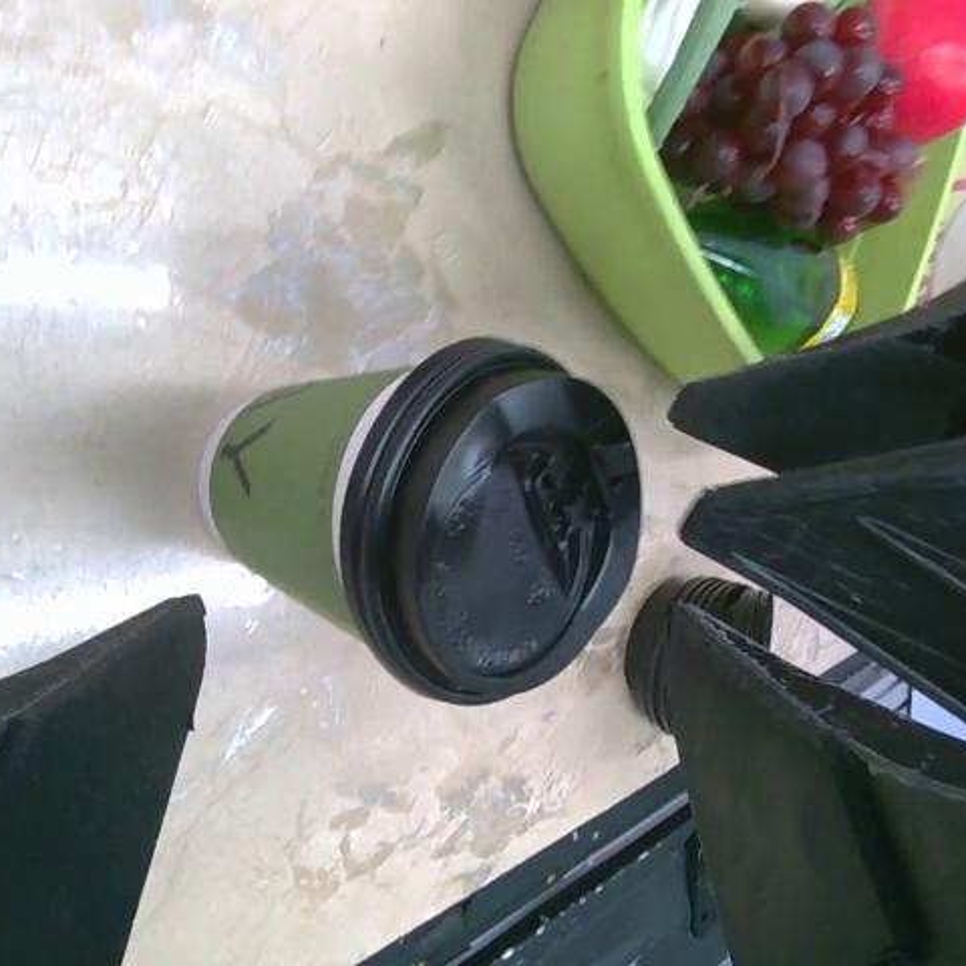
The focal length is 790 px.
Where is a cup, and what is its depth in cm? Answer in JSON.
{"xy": [441, 504], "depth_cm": 16.4}
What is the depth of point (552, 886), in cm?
41.4
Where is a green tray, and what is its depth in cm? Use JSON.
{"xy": [584, 141], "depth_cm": 28.5}
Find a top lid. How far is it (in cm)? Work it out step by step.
Position in the image: (508, 558)
Edge pixels: (473, 701), (542, 356)
Size in the image = √((542 - 473)² + (701 - 356)²) = 352 px
True size ≈ 8.3 cm
Distance from the camera = focal length · true size / size in the image = 790 · 8.3 / 352 = 18.6 cm
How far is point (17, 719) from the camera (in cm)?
8.8
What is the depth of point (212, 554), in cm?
25.9
